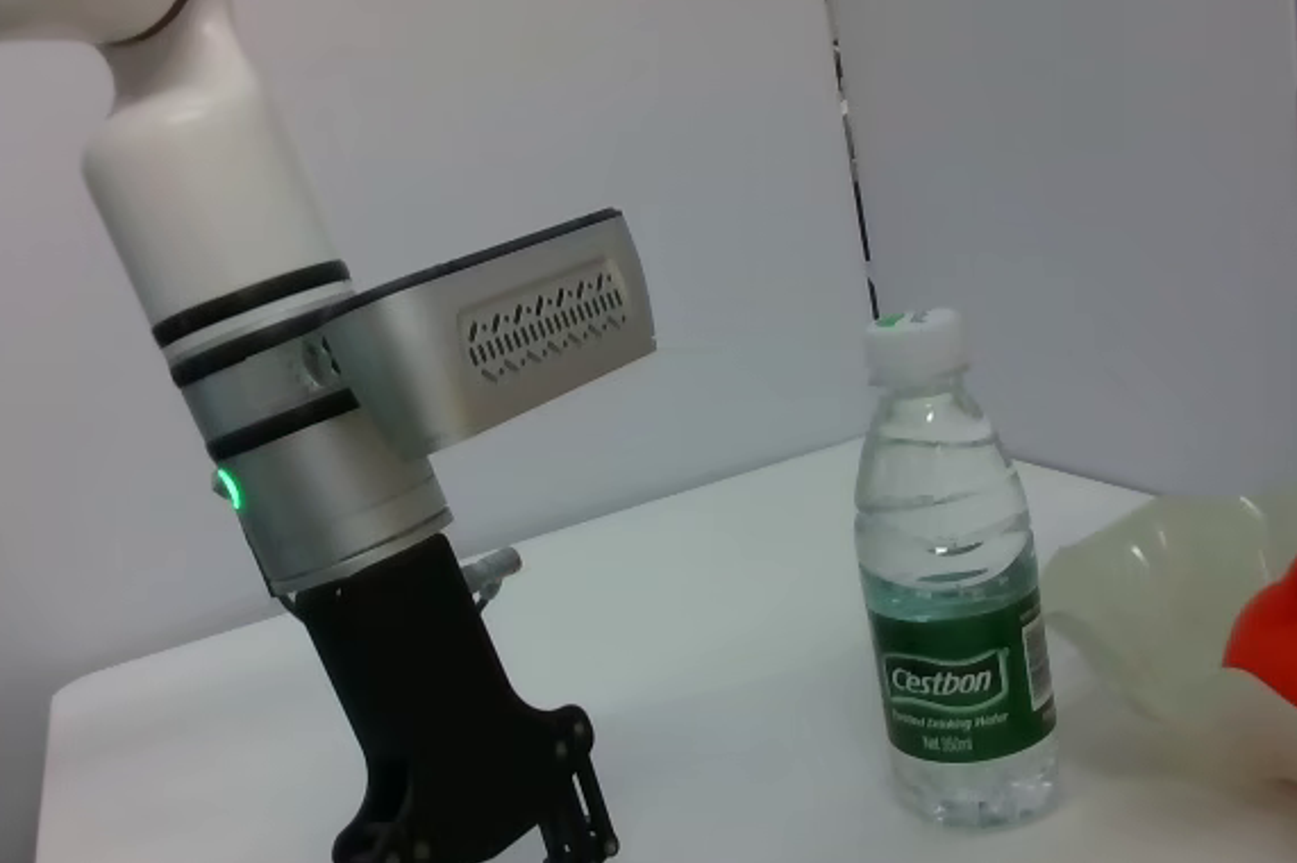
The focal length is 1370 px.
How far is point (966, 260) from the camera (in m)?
0.874
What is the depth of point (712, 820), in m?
0.525
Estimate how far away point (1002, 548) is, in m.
0.454
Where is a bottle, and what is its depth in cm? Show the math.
Pixel: (943, 530)
Edges: (910, 313), (987, 825)
Span in the image = √((987 − 910)² + (825 − 313)²) = 518 px
Actual span ≈ 17.8 cm
Depth = focal length × actual span / span in the image = 1370 × 17.8 / 518 = 47.1 cm
